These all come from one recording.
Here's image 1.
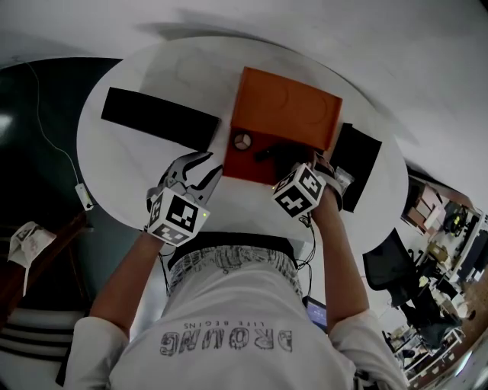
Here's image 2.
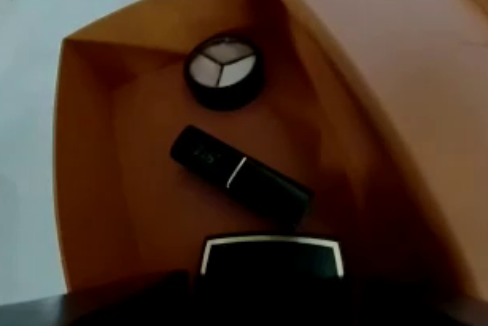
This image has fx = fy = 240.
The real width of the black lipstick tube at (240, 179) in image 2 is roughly 2.0 centimeters.
